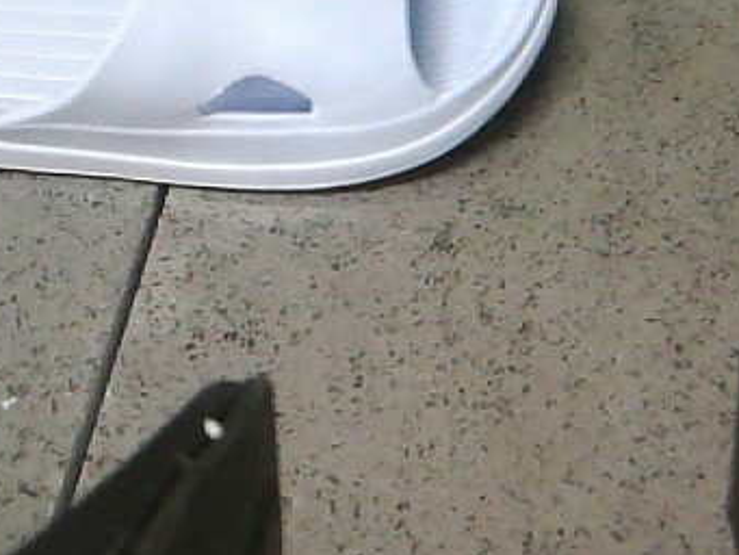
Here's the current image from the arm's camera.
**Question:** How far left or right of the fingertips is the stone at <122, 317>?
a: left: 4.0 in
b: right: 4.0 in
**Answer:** a: left: 4.0 in

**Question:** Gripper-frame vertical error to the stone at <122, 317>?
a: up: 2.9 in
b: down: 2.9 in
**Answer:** b: down: 2.9 in

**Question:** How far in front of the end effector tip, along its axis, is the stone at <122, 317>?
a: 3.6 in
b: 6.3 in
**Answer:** b: 6.3 in

